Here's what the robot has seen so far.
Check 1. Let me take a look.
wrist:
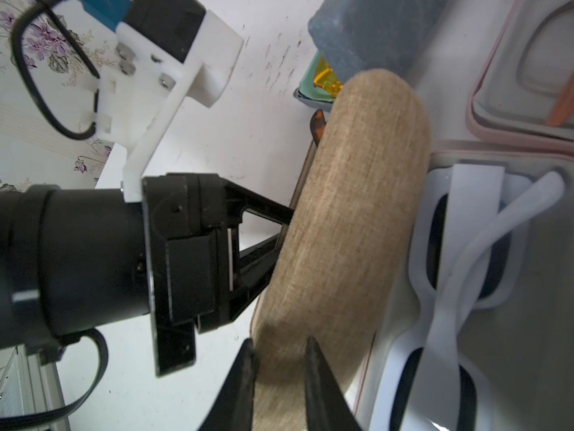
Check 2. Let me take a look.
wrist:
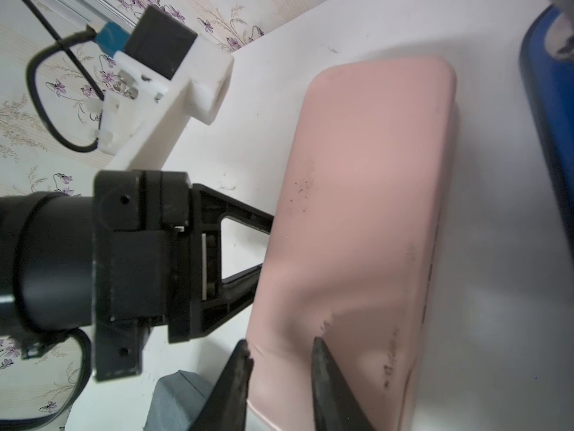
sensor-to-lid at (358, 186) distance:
11.0 cm
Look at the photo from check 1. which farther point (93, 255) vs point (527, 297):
point (527, 297)
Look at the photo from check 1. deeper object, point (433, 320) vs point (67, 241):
point (433, 320)
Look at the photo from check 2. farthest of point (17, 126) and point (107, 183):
point (17, 126)
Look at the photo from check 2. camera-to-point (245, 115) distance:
26.5 cm
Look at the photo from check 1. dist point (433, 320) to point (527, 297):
4.1 cm
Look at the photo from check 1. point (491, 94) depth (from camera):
13.6 cm
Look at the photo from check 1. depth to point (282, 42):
22.8 cm
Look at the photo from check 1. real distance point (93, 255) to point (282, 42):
22.9 cm
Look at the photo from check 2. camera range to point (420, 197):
9.7 cm
